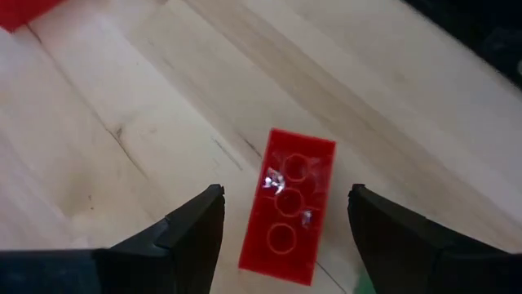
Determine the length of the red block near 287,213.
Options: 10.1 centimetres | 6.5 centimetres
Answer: 6.5 centimetres
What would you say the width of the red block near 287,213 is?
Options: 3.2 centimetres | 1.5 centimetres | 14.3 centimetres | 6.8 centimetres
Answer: 3.2 centimetres
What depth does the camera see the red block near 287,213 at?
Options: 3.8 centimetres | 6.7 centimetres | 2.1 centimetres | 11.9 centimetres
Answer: 11.9 centimetres
